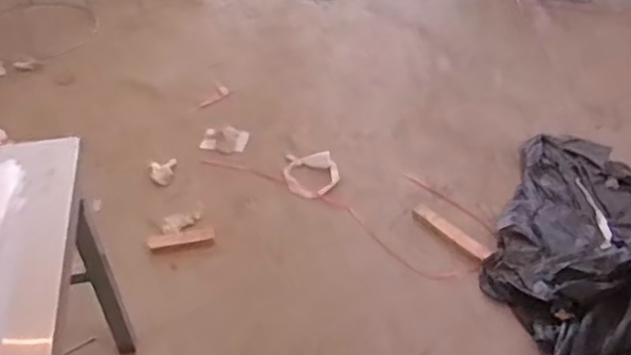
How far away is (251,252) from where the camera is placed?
56.69 inches

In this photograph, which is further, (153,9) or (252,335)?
(153,9)

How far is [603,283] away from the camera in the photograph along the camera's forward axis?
4.115 ft

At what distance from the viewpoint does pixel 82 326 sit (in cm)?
124.0

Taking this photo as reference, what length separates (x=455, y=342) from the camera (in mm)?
1267

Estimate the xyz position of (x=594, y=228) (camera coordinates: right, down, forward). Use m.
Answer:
(0.620, 0.112, 1.451)

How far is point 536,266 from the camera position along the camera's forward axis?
1.367 metres

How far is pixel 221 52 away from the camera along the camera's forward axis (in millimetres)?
2107

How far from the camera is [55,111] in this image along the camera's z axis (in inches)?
72.51

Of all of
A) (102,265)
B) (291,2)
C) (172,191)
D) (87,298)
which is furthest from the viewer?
(291,2)

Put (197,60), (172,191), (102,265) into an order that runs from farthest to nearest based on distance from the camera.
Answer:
(197,60) → (172,191) → (102,265)

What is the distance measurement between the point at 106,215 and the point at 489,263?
83.4 cm

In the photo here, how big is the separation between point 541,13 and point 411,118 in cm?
76.1

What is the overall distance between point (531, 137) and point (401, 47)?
591 millimetres

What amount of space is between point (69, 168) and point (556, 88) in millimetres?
1420

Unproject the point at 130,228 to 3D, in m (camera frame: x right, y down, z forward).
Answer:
(-0.391, 0.112, 1.500)

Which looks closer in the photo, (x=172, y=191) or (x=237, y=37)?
(x=172, y=191)

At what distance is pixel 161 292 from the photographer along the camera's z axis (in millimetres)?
1364

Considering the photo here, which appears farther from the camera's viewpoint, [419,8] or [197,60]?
[419,8]

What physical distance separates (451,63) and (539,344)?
1.084 meters

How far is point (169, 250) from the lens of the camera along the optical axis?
1.454 m

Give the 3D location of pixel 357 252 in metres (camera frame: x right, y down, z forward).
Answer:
(0.092, 0.161, 1.436)

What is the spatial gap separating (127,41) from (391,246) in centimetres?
106.8
